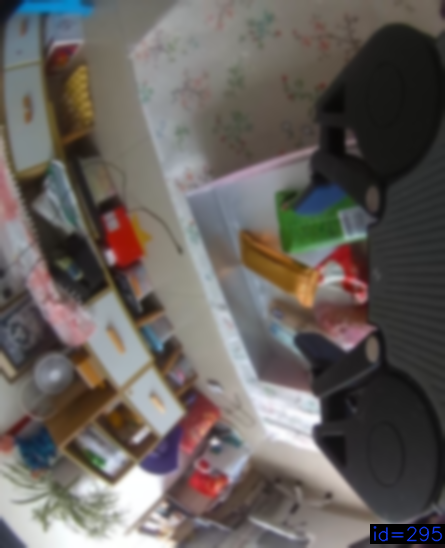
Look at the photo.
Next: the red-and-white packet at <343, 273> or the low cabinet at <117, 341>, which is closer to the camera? the red-and-white packet
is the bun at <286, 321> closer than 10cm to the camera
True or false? false
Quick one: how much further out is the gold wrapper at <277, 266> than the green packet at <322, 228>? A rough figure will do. roughly 6cm
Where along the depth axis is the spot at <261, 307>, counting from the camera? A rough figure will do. roughly 31cm
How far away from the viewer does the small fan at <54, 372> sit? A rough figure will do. roughly 77cm
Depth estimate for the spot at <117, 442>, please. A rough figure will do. roughly 86cm
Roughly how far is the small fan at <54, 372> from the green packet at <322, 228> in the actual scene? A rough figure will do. roughly 107cm
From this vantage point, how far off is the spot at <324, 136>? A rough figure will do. roughly 8cm
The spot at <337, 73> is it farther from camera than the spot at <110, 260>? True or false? false
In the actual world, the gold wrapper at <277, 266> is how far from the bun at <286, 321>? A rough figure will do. roughly 7cm
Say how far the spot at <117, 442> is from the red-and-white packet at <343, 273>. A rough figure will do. roughly 117cm
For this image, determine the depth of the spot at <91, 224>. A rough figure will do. roughly 81cm
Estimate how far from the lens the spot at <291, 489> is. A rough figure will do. roughly 159cm
